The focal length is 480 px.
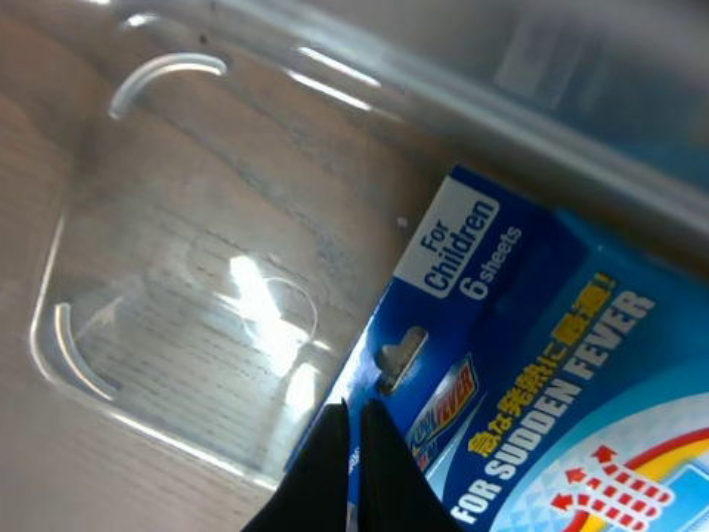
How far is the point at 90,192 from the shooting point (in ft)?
0.41

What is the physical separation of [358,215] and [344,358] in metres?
0.04

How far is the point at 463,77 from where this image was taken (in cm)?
10.7

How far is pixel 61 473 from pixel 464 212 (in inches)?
5.95

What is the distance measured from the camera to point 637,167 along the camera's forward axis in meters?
0.11

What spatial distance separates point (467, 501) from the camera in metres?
0.10

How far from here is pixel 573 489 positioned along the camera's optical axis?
0.10 meters

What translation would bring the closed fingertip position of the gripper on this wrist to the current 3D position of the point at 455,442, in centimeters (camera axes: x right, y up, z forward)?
(2.1, -0.1, 0.2)

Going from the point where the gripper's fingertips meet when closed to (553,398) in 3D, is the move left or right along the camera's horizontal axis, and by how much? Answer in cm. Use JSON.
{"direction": "right", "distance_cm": 3.8}

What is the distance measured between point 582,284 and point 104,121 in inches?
4.52

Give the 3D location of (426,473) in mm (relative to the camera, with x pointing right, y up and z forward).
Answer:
(15, -44, 101)

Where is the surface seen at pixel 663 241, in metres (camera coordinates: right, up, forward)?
(0.074, 0.006, 0.113)

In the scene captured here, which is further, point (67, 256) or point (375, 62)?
point (67, 256)

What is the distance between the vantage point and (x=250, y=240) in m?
0.12

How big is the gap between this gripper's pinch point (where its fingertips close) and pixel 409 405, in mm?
25

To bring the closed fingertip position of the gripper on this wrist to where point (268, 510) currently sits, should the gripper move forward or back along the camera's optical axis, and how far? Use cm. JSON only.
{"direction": "back", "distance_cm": 3.8}

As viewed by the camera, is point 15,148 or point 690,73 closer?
point 690,73

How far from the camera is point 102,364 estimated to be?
0.458ft

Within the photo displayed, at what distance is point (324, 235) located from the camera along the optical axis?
0.397 ft

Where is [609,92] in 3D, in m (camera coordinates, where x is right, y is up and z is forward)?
(0.056, 0.038, 0.105)

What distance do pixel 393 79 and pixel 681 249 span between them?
0.08 meters

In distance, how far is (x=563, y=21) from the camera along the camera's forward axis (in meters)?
0.10

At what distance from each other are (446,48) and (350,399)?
86 mm

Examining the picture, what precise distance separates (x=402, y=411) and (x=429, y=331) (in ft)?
0.07
